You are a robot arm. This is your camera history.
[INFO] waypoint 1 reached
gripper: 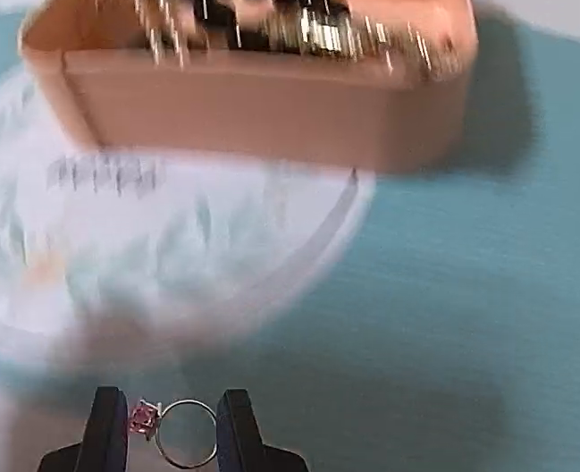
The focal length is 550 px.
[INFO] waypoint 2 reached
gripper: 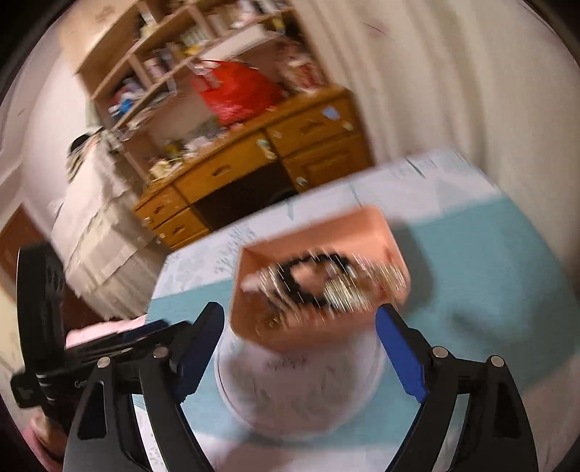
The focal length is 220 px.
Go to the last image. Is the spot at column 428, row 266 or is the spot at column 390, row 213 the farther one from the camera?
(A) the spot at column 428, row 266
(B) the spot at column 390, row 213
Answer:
B
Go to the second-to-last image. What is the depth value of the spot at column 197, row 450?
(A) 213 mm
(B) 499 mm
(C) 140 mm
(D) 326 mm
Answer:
C
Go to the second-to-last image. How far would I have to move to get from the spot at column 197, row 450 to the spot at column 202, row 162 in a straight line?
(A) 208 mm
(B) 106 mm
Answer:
B
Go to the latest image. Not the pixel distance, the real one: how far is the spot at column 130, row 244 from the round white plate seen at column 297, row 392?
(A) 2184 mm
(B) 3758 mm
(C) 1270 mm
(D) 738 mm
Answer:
C
